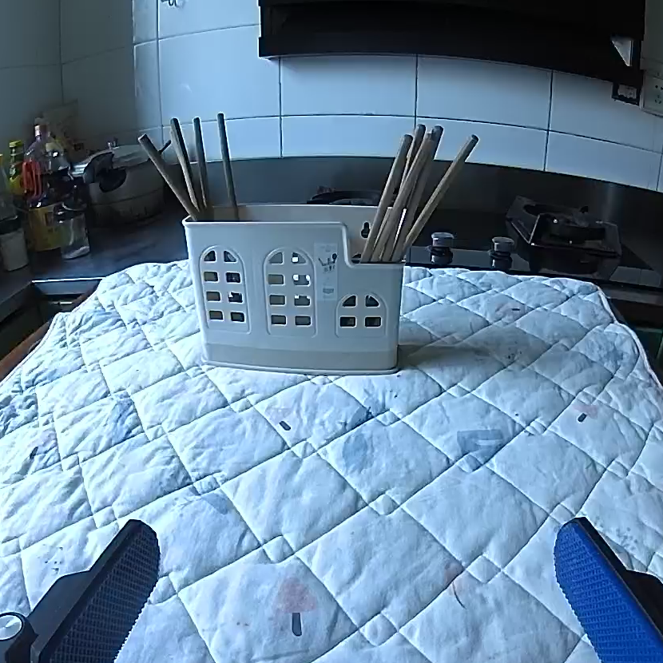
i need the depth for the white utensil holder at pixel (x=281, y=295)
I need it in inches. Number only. 16.3
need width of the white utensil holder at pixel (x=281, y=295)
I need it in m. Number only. 0.184
